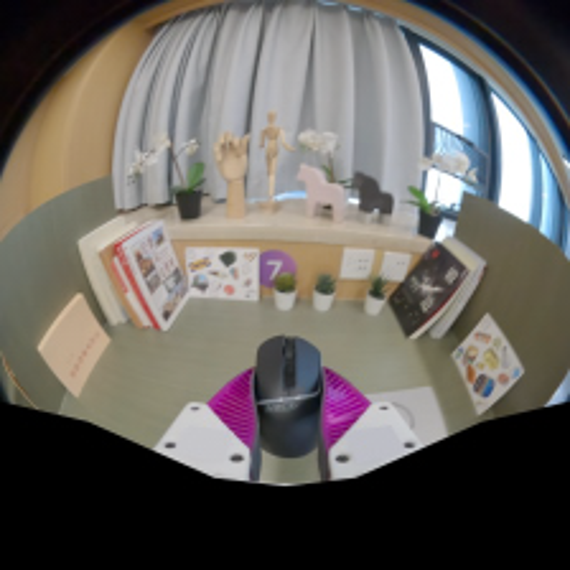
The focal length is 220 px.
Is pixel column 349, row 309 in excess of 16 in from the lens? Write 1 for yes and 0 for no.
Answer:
1
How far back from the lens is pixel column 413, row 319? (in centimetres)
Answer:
I'd say 50.5 cm.
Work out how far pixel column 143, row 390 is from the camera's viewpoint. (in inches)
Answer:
The camera is 13.4 in from pixel column 143, row 390.
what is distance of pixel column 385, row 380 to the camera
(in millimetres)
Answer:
It's roughly 398 mm from the lens.
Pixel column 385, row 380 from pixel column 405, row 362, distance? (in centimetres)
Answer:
About 8.0 cm, straight-line.
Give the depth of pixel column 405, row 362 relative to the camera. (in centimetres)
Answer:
I'd say 43.4 cm.
